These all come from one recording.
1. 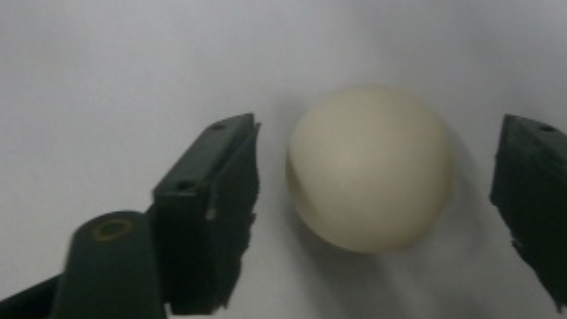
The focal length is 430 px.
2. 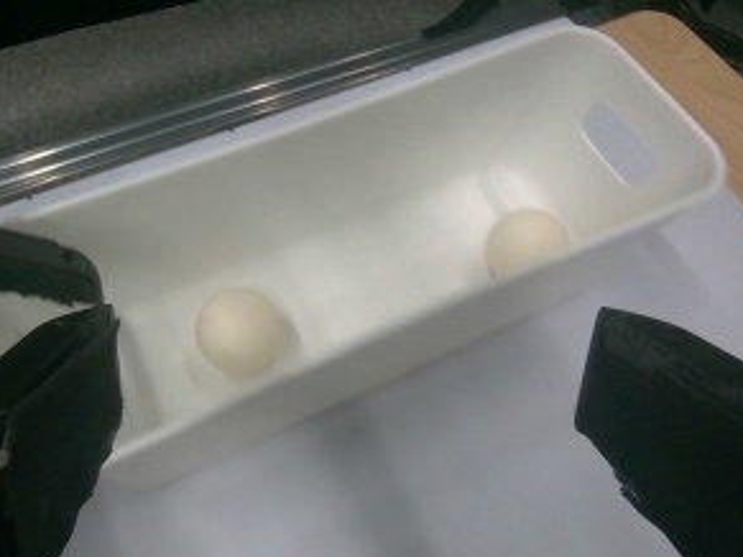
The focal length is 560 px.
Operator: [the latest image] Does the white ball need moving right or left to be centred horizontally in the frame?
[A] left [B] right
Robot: [B] right
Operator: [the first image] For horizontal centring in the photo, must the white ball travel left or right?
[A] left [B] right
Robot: [A] left
